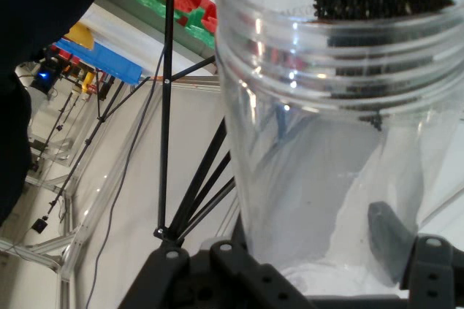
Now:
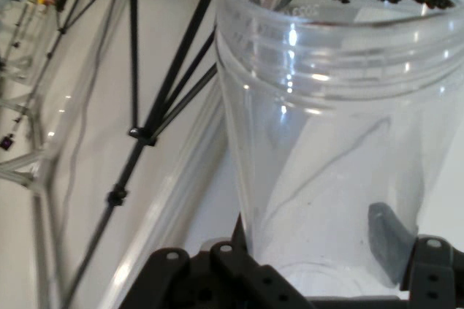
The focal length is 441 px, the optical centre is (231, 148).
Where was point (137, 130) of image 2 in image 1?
[163, 231]
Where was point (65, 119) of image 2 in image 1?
[99, 201]
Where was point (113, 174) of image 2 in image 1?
[140, 263]
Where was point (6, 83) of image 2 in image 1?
[47, 164]
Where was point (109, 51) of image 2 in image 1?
[144, 138]
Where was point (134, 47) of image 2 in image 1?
[163, 151]
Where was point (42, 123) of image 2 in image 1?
[76, 206]
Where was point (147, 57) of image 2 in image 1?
[180, 147]
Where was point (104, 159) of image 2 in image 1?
[133, 247]
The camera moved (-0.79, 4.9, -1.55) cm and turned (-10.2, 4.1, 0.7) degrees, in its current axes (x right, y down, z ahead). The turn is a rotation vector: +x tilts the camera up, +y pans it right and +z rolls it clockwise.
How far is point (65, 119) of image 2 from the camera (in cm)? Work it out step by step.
Match in image 1: (99, 201)
Lens distortion: small
Corrected for the turn = (99, 201) rotated by (10.2, -4.1, -0.7) degrees = (65, 124)
Disparity in y = 124 - 119 = 5 px, too small to triangulate
Estimated depth ≈ 323.3 cm
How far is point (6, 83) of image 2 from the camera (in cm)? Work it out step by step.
Match in image 1: (47, 164)
Lens distortion: small
Corrected for the turn = (47, 164) rotated by (10.2, -4.1, -0.7) degrees = (6, 87)
Disparity in y = 87 - 83 = 4 px, too small to triangulate
Estimated depth ≈ 666.7 cm
